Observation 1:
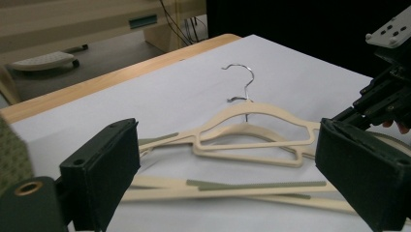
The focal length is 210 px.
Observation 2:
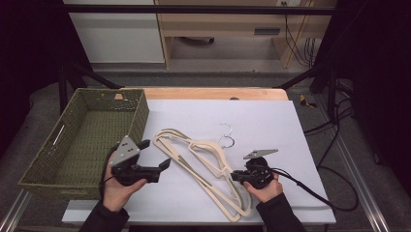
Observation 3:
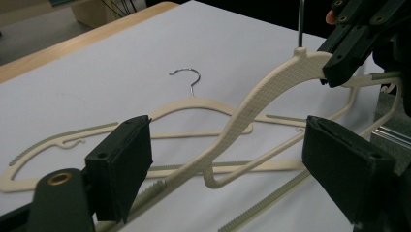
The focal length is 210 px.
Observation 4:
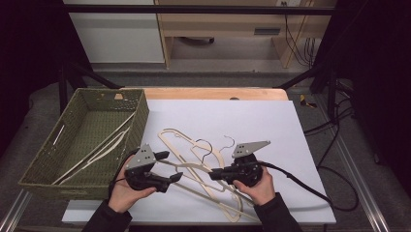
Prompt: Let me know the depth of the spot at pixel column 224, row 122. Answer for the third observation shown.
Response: 0.29 metres

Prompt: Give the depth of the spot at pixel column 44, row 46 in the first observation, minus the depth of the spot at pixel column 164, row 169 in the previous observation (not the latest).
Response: 0.95 metres

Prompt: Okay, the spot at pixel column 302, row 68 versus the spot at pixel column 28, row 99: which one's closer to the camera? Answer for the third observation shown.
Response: the spot at pixel column 302, row 68

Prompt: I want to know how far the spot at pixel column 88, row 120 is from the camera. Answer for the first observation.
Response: 0.36 metres

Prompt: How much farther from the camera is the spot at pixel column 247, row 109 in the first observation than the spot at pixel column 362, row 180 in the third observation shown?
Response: 0.24 metres

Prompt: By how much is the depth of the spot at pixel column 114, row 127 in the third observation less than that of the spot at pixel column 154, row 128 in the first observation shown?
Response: 0.07 metres

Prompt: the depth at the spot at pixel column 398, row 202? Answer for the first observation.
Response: 0.06 metres

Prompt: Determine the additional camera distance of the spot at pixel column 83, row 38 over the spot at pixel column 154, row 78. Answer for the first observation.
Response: 0.83 metres

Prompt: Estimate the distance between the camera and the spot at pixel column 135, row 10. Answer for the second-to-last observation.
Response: 1.74 metres

